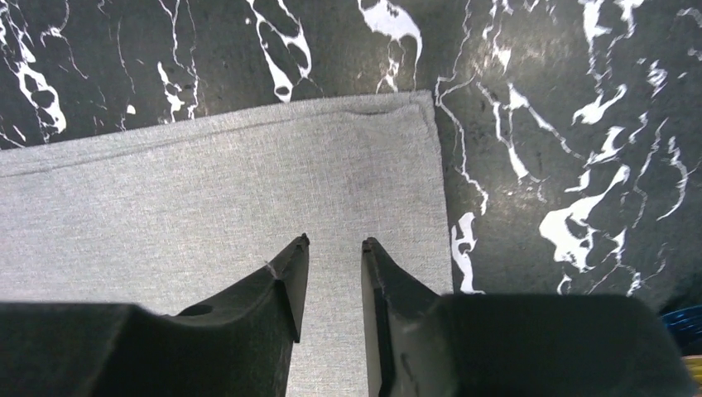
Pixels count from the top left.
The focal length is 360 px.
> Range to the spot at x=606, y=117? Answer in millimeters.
162
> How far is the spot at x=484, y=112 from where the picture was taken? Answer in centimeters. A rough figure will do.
17
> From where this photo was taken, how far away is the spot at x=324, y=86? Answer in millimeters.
183
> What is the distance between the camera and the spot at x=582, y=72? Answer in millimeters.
158
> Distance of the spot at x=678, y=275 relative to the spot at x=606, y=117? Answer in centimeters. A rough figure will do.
9
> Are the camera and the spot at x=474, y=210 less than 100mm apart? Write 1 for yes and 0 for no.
0
